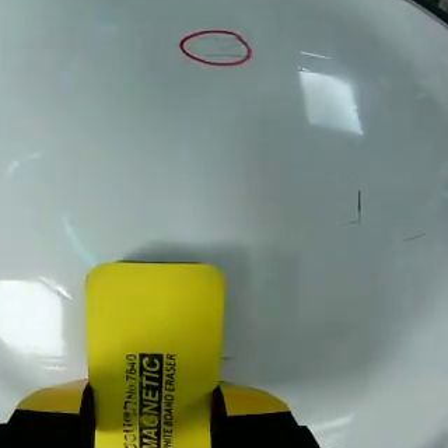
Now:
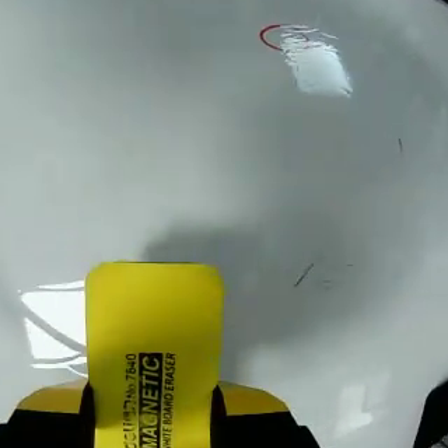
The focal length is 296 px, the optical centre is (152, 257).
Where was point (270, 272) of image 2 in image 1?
hidden
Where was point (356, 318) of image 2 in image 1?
hidden
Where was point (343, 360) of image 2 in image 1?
out of view
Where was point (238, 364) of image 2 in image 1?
hidden
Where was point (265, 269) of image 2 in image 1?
hidden
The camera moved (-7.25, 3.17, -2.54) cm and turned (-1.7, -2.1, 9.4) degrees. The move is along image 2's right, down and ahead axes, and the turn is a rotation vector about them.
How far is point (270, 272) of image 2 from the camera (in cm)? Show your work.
Match in image 1: hidden, so can't triangulate
Depth ≈ 15.4 cm
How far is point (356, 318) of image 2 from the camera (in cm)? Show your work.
Match in image 1: hidden, so can't triangulate
Depth ≈ 15.0 cm
